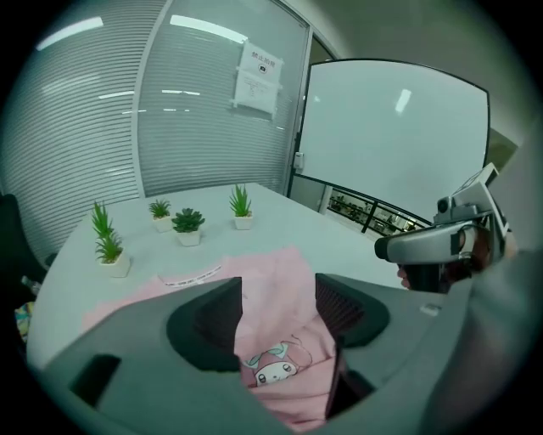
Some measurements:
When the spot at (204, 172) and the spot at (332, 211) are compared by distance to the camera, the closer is the spot at (204, 172).
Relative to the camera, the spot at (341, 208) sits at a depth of 224.7 cm.
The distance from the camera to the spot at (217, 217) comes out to 41.5 cm.
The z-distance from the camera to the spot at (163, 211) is 29.1 cm.
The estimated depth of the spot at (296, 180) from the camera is 138.1 cm.
